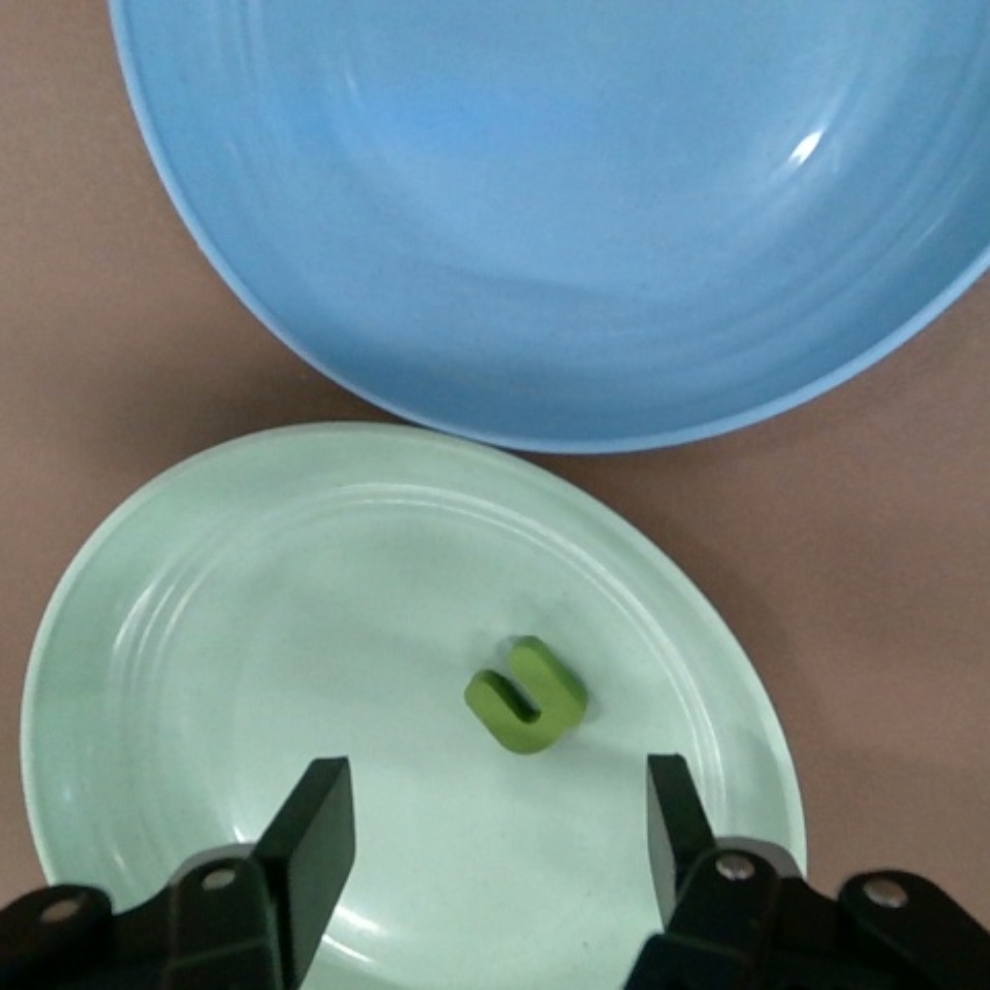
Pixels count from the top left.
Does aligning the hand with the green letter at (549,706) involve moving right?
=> yes
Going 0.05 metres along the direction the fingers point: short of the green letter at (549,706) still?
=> no
